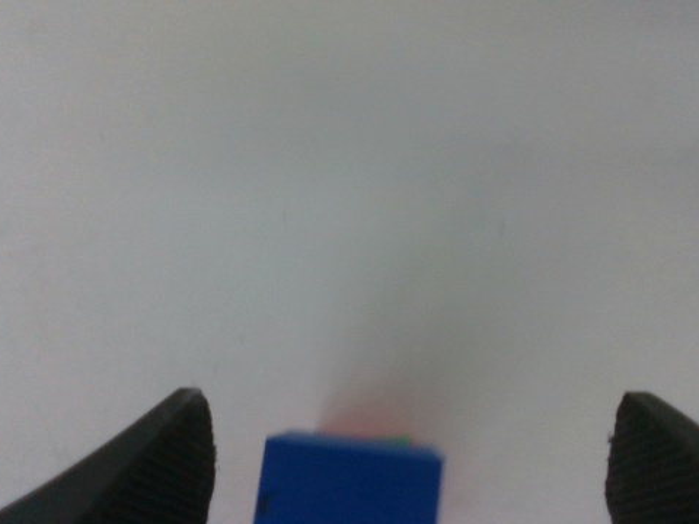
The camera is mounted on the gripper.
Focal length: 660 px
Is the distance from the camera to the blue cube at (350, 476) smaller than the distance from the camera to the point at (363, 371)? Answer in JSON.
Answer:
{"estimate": true}
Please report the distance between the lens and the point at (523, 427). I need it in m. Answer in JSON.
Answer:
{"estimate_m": 0.317}
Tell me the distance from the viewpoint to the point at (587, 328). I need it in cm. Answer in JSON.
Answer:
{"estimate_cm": 32.8}
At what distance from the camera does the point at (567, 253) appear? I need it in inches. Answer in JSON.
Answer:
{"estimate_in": 13.3}
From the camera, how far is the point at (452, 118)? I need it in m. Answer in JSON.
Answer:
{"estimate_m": 0.359}
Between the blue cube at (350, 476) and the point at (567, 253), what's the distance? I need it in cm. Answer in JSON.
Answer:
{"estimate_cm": 18.7}
